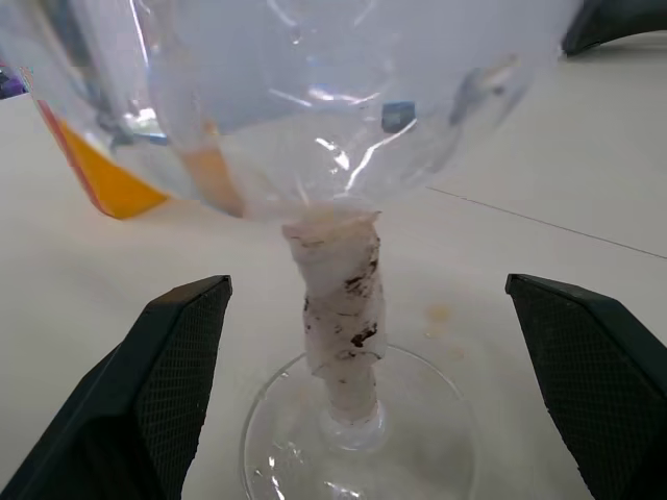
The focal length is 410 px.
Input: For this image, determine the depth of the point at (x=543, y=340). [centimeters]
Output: It's about 8.5 centimeters away.
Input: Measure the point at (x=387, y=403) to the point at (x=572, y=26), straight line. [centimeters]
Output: About 39.8 centimeters.
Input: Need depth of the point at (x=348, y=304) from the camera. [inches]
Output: Its depth is about 3.4 inches.
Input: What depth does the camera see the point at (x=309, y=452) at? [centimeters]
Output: Estimated at 12.0 centimeters.
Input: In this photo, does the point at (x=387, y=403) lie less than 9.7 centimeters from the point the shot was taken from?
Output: no
